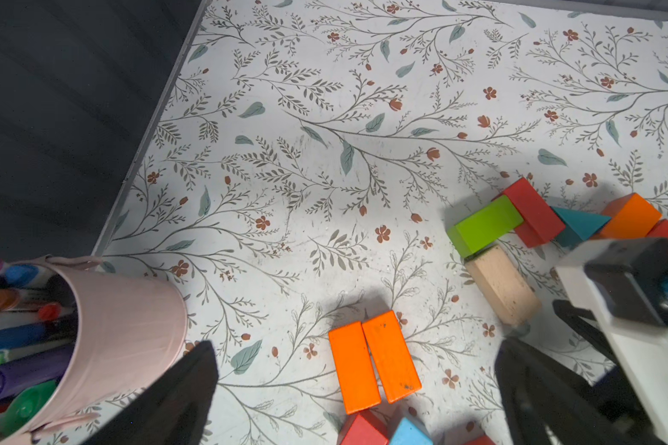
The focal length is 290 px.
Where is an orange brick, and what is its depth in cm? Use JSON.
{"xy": [381, 329], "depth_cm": 24.2}
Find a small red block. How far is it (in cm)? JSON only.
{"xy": [361, 423], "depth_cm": 22.1}
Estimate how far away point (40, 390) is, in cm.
16.1
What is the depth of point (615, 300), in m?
0.142
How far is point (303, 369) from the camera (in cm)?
25.9
